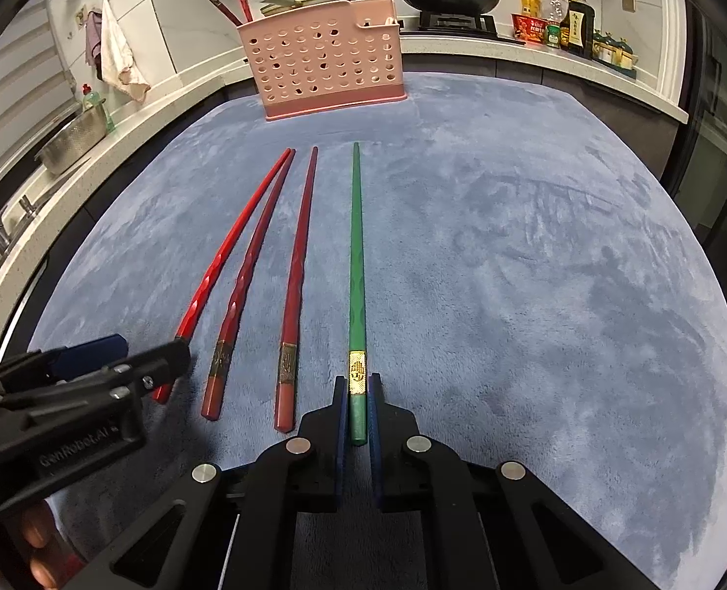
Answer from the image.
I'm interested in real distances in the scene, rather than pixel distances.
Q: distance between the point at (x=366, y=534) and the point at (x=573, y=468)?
Somewhere around 3.4 inches.

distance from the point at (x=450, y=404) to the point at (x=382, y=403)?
I get 1.4 inches.

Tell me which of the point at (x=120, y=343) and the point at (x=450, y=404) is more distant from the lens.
The farther one is the point at (x=120, y=343).

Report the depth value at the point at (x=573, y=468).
3.4 inches or so.

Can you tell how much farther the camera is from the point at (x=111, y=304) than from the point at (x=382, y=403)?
The point at (x=111, y=304) sits 3.5 inches further back.

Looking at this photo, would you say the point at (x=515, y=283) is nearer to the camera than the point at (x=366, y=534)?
No.

